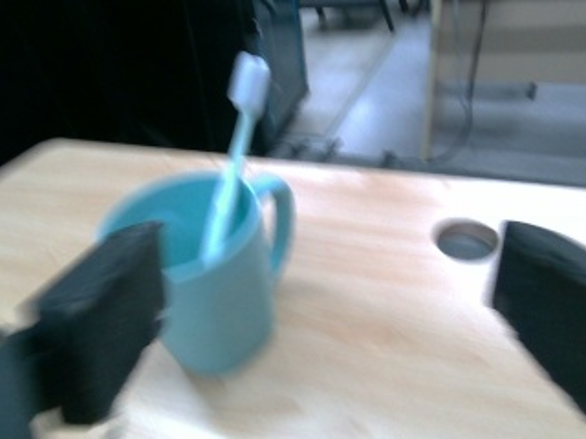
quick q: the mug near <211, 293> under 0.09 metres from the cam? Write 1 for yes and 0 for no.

0

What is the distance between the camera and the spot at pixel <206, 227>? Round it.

Close to 0.26 metres.

